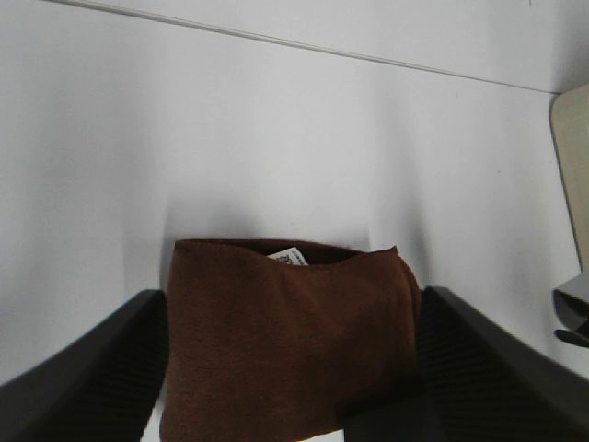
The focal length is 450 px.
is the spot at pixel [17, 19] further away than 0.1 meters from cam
yes

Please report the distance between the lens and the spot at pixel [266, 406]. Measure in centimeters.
It's about 22.6 centimeters away.

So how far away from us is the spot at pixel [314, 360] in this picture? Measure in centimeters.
23.9 centimeters, roughly.

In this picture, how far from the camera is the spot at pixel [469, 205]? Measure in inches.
It's roughly 15.9 inches from the lens.

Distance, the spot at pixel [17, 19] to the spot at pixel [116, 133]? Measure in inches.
The distance is about 2.9 inches.

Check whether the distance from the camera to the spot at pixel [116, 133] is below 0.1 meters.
no

